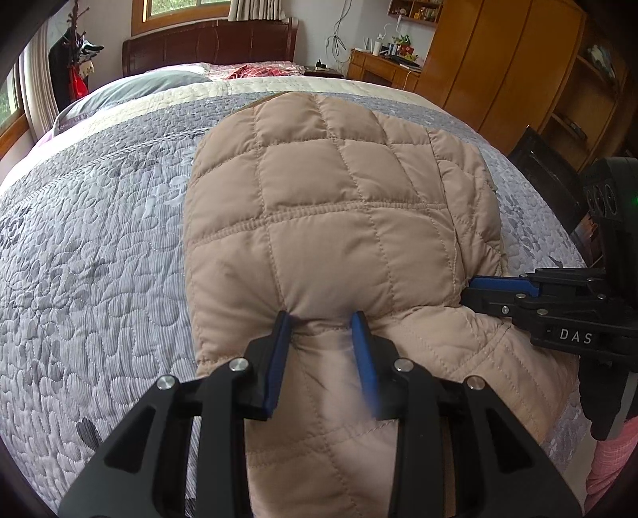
Prompt: Please report the distance between the lens and the tan quilted puffer jacket seen at (339, 207). (in millimeters)
Response: 129

Prompt: Say the depth of the surface at (375, 80). (in millimeters)
Response: 1956

Prompt: Can you tell if the surface at (361, 338) is more than 200mm away from the camera? (yes/no)
Response: No

Prompt: Which is at less depth: the surface at (323, 69) or the surface at (272, 292)?
Response: surface at (272, 292)

Prompt: Let me know the depth of the surface at (410, 75). (in millimeters)
Response: 1543

Prompt: What distance separates the surface at (296, 186) from the camera (millimeters)?
Response: 130

